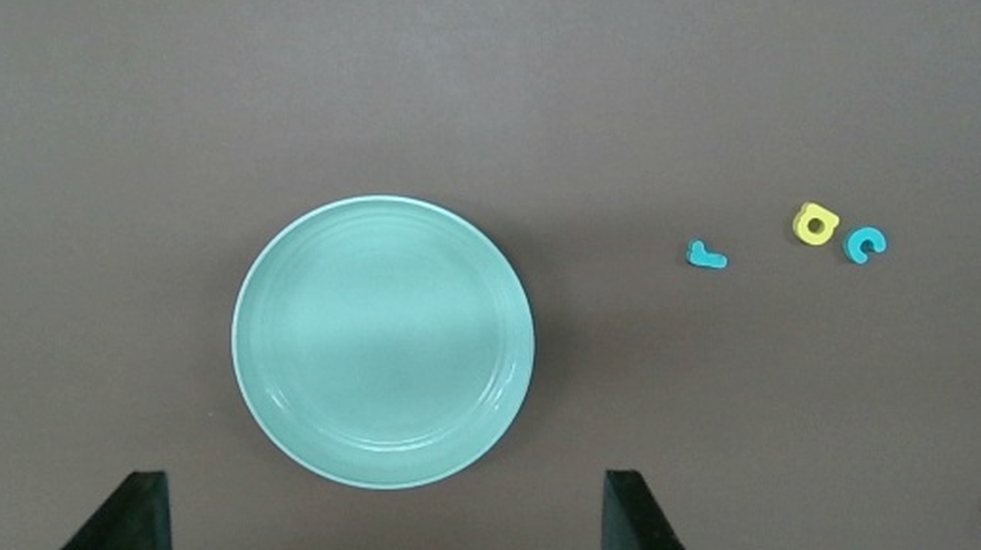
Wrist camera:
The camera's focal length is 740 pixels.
Q1. What's the approach distance from the fingertips to the pale mint-green plate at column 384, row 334? Use centimetres. A rough figure will do.
A1. About 33 cm

Q2. How should I move, left or right, to get my gripper in line with the pale mint-green plate?
A2. Left

